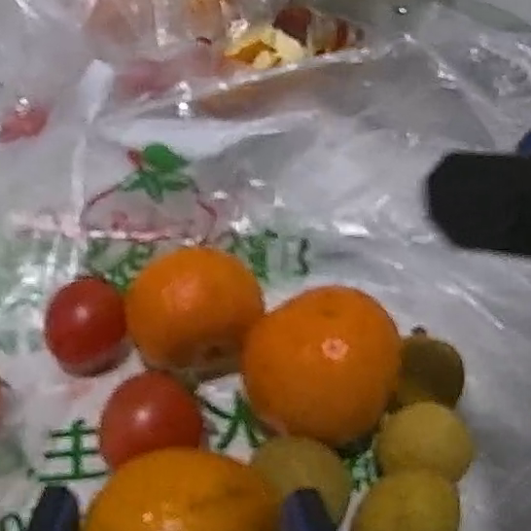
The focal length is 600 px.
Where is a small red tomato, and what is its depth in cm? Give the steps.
Location: (150, 414)
Edges: (99, 428), (196, 402)
Size in pixels = √((196 − 99)² + (428 − 402)²) = 100 px
Real size ≈ 2.6 cm
Distance from the camera = focal length × real size / size in pixels = 600 × 2.6 / 100 = 15.6 cm
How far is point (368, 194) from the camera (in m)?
0.199
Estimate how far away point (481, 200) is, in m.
0.099
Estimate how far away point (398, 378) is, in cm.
15.6
